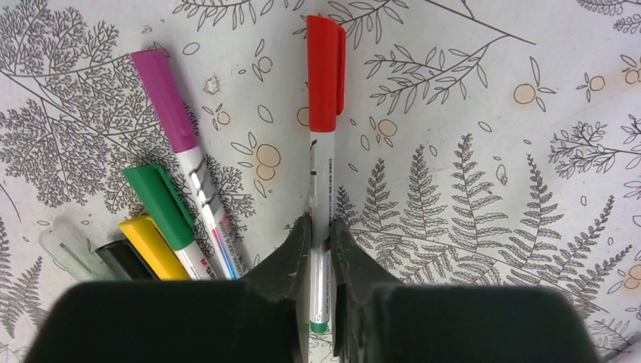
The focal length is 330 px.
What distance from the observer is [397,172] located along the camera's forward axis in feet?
0.469

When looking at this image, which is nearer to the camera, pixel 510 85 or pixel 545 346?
pixel 545 346

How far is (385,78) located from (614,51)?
0.286ft

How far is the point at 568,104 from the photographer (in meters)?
0.131

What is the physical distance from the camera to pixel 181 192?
5.92 inches

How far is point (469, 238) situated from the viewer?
15.2cm

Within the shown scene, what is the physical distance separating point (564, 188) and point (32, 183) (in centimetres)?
24.3

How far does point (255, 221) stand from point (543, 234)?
0.134 metres

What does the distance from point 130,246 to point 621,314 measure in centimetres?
24.4

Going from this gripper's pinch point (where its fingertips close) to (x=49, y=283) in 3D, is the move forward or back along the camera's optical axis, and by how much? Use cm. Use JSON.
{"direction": "forward", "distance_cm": 2.0}

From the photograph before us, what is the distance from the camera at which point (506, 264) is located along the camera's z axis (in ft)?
0.509

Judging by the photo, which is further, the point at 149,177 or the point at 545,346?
the point at 149,177

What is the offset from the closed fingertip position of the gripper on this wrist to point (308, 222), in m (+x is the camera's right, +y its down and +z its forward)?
(-0.006, -0.003, -0.014)

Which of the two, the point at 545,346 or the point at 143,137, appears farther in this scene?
the point at 143,137

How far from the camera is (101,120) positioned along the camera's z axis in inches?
5.56

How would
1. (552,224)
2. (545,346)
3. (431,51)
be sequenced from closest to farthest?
(545,346) → (431,51) → (552,224)

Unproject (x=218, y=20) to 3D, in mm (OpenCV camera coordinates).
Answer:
(-41, -64, 126)

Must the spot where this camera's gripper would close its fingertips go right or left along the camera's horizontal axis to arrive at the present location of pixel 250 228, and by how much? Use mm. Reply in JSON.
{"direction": "left", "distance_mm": 34}

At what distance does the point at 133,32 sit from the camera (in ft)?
0.424

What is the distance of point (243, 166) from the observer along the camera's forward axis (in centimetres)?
14.5

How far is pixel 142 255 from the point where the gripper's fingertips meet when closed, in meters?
0.089

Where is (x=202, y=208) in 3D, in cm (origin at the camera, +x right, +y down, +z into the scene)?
(-5.3, 1.0, 14.4)

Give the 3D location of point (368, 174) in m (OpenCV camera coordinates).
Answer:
(0.020, -0.005, 0.144)

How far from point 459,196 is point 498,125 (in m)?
0.034

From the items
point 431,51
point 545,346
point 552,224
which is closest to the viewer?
point 545,346

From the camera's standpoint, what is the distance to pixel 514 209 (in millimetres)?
146

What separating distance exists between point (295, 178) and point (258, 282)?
0.239 feet
